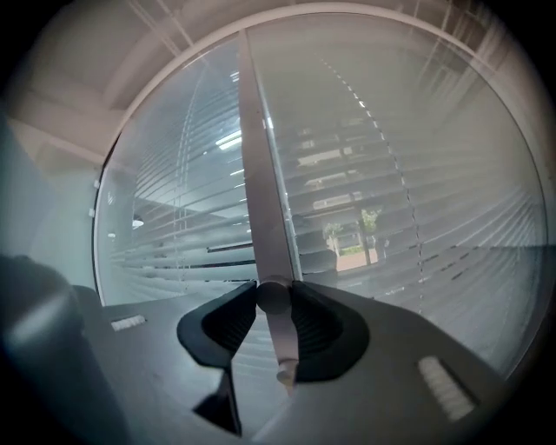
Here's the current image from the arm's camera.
Comparing point 268,301 with point 237,328, the object at greater depth is point 268,301.
The small round knob located at 272,293 appears at a camera distance of 3.0 inches.
The estimated depth of point 269,296 from the camera is 3.0 inches.
In this image, the depth of point 288,282 is roughly 3.1 inches.
The vector from the small round knob located at 272,293 to point 300,287 has a length of 0.8 inches.
Looking through the camera, point 300,287 is about 2.7 inches away.
In this image, the depth of point 300,322 is roughly 2.6 inches.
